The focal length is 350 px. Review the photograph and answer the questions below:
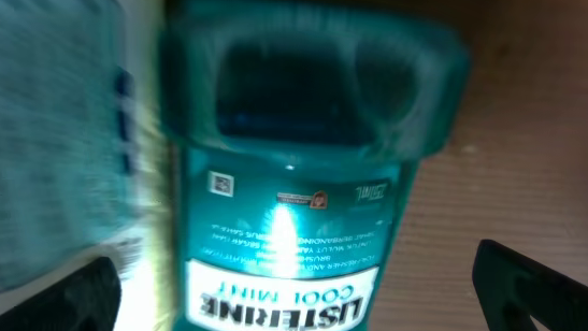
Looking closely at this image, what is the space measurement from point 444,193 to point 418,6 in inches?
2.77

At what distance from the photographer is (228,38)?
0.243 feet

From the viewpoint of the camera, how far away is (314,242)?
95mm

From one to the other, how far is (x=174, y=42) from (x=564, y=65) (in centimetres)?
12.6

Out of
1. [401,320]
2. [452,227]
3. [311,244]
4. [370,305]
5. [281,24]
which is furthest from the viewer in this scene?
[401,320]

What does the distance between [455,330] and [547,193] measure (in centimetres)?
7.9

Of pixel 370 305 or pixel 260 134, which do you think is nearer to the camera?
pixel 260 134

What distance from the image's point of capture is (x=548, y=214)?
0.484 ft

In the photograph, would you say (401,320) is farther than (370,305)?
Yes

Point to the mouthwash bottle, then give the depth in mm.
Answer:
(289, 210), 90 mm

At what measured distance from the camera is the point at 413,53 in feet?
0.254

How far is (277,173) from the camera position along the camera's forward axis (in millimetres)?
85

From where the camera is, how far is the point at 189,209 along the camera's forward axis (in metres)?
0.094

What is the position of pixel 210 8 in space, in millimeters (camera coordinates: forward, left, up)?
(75, 19, 35)

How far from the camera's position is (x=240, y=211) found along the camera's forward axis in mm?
90

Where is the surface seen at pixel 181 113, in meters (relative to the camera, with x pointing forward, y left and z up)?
(0.082, 0.027, 0.012)

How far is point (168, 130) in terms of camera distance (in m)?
0.086

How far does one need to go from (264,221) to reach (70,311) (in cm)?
4.7
